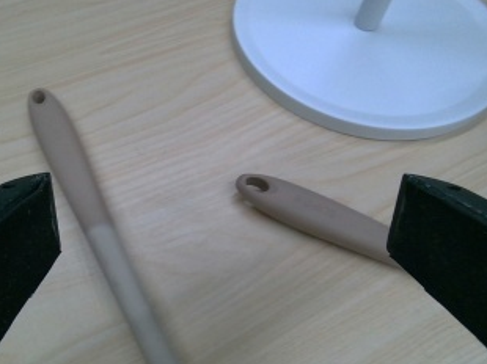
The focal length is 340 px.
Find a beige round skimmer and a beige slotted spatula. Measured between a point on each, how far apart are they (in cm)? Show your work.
Beige round skimmer: pixel (95, 225), depth ≈ 17.8 cm
Beige slotted spatula: pixel (318, 217), depth ≈ 18.1 cm
Gap in the image plane ≈ 11.8 cm
Depth gap = 18.1 - 17.8 = 0.3 cm
Distance = sqrt(gap in the image plane^2 + depth gap^2) = sqrt(11.8^2 + 0.3^2) = 11.8 cm
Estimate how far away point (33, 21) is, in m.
0.278
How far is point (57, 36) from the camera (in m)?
0.270
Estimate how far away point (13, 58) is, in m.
0.257
